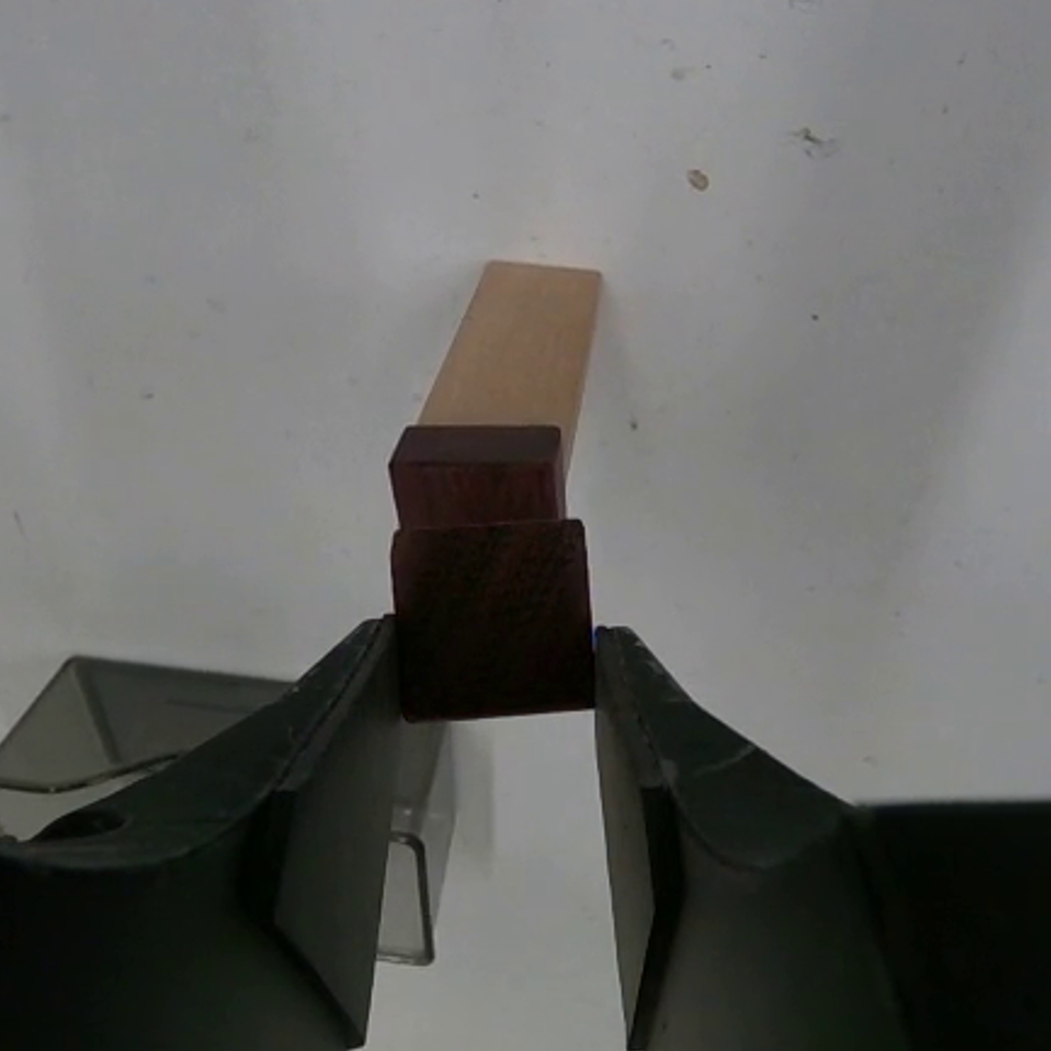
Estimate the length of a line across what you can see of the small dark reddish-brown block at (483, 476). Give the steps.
Physical span ≈ 3.0 cm
Endpoints: (392, 476), (564, 476)
Span in the image = 564 − 392 = 172 px
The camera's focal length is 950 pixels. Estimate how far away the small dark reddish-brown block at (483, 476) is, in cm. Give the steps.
Depth = focal length × physical span ÷ span in the image = 950 × 3.0 ÷ 172 = 16.6 cm
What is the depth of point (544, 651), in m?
0.14
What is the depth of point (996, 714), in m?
0.33
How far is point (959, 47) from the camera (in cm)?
20.5
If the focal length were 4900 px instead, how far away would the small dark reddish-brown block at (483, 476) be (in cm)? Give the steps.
Depth = focal length × physical span ÷ span in the image = 4900 × 3.0 ÷ 172 = 85.5 cm
